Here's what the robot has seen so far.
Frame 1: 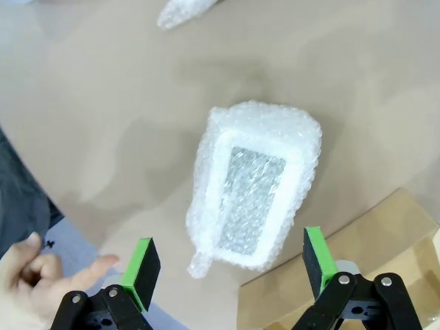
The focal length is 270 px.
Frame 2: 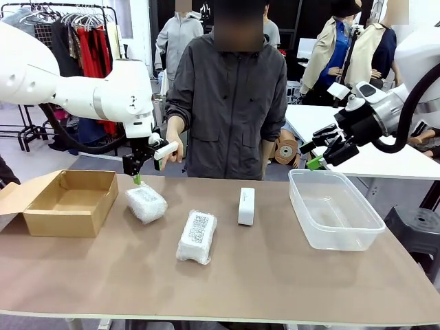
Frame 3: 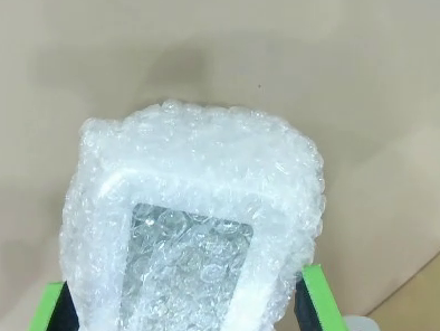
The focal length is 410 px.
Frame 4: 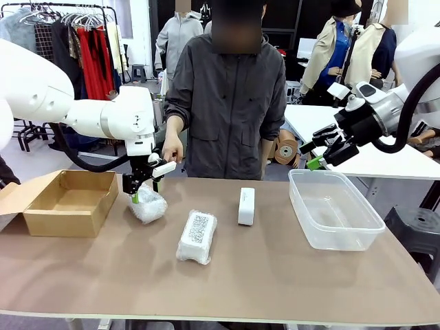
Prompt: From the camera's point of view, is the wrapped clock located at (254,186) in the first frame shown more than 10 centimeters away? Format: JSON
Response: {"answer": true}

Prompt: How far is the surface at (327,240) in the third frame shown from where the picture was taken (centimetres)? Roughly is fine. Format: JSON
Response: {"answer_cm": 22}

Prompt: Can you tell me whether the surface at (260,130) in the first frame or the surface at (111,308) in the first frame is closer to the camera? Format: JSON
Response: {"answer": "surface at (111,308) in the first frame"}

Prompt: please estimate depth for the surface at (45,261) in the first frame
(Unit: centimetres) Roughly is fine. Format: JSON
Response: {"answer_cm": 20}

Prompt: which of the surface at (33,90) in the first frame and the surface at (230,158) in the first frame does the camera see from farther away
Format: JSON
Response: {"answer": "surface at (33,90) in the first frame"}

